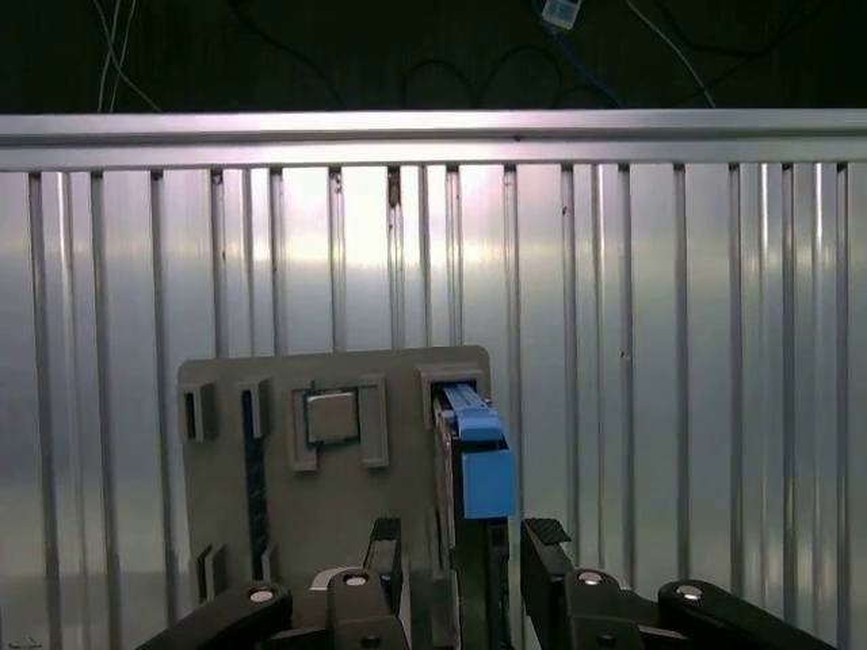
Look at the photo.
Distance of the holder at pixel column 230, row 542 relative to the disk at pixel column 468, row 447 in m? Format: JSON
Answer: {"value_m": 0.229}
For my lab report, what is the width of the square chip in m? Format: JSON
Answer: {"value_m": 0.032}
